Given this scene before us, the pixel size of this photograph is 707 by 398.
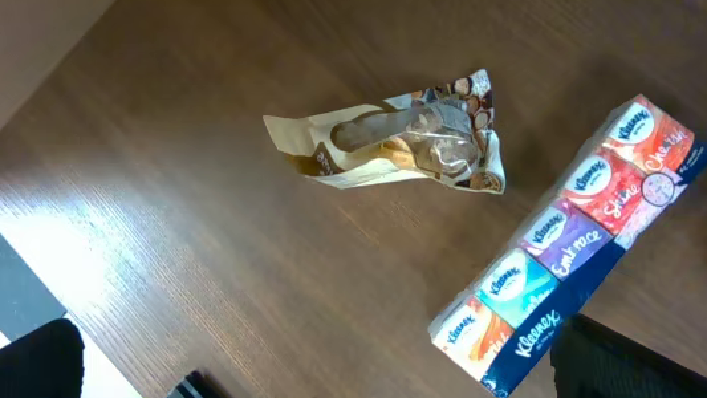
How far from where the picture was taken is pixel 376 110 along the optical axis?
430mm

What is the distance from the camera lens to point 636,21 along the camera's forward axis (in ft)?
1.37

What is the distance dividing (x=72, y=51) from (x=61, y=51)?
11mm

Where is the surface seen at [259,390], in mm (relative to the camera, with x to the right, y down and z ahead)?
(-93, 190, 425)

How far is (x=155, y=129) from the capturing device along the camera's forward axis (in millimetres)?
457

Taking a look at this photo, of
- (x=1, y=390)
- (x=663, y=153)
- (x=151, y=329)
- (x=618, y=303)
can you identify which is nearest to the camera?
(x=1, y=390)

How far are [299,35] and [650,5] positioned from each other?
13.60 inches

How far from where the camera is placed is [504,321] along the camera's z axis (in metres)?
0.35

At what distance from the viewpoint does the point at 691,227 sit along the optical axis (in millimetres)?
399

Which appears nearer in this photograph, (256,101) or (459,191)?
(459,191)

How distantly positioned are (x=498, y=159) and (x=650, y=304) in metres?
0.20

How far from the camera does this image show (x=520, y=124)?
42.0cm

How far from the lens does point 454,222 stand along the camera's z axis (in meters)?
0.42

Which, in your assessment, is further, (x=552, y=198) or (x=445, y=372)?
(x=445, y=372)

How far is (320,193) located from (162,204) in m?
0.17

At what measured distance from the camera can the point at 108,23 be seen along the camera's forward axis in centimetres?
47.1

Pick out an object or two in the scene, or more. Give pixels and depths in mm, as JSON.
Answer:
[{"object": "crumpled snack packet", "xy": [403, 150], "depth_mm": 380}, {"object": "long tissue pack", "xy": [576, 243], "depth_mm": 349}]

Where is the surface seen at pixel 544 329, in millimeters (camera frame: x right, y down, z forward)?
(151, 103, 346)
